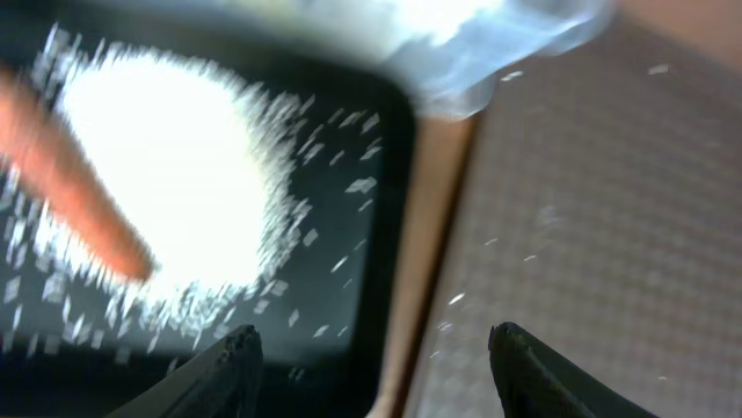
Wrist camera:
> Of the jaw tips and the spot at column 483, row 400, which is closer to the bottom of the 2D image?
The spot at column 483, row 400 is closer to the bottom edge than the jaw tips.
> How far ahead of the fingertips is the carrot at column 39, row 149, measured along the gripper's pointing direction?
0.097 metres along the approach axis.
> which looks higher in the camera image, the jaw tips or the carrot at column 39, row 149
In the camera image, the carrot at column 39, row 149 appears higher than the jaw tips.
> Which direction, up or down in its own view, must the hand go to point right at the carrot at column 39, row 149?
Camera frame says up.
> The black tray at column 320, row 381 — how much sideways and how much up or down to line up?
0.030 metres left and 0.115 metres down, roughly.
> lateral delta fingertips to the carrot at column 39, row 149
0.154 metres left to line up with the carrot at column 39, row 149.
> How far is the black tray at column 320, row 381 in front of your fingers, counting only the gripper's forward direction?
0.082 metres.
